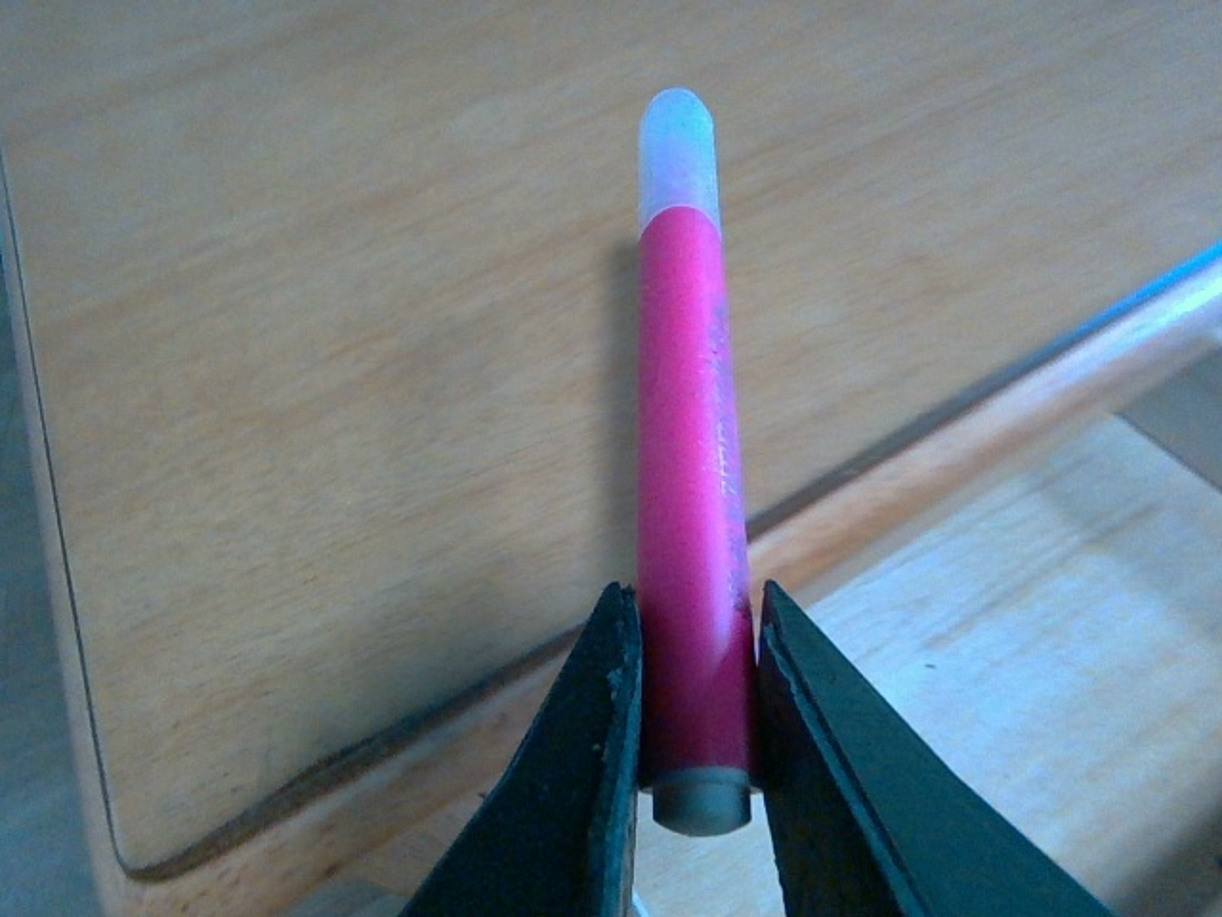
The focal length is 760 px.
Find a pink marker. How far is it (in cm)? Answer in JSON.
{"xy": [694, 581], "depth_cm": 9.8}
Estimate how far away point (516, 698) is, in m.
0.134
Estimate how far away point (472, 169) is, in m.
0.227
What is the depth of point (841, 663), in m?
0.081
